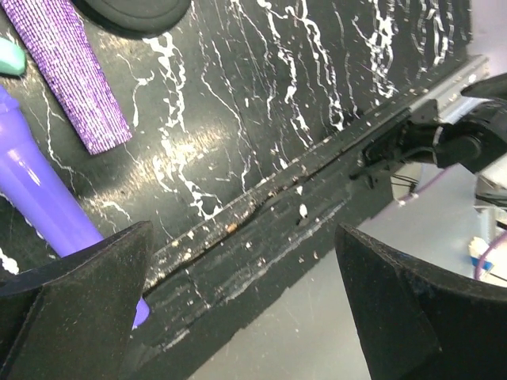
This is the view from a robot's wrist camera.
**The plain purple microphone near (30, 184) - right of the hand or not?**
no

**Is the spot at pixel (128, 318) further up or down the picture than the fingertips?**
down

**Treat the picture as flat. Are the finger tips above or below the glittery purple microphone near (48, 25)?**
below

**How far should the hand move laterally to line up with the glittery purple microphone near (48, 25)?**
left by 12.7 centimetres

